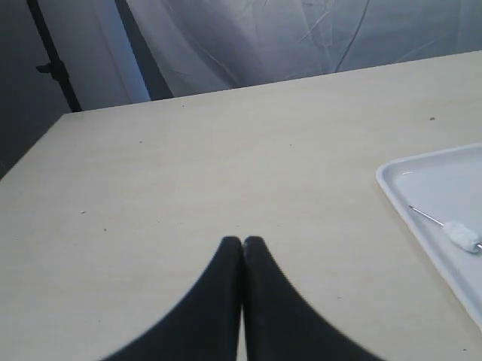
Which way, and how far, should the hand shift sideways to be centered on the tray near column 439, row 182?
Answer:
197 mm right
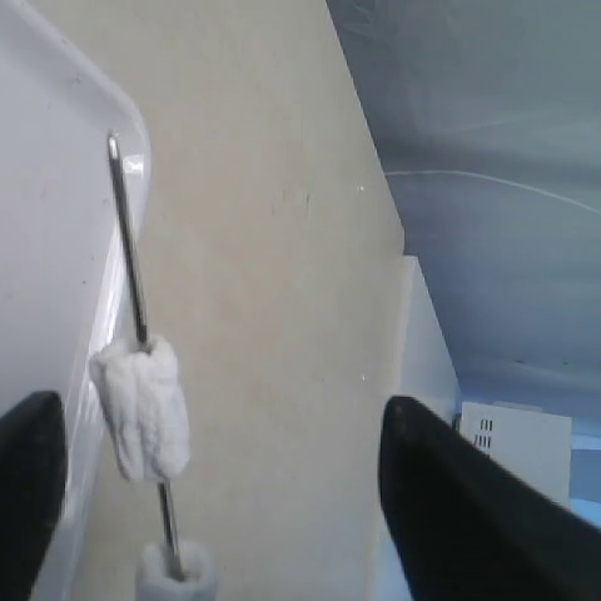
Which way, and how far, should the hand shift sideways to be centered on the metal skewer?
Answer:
50 mm left
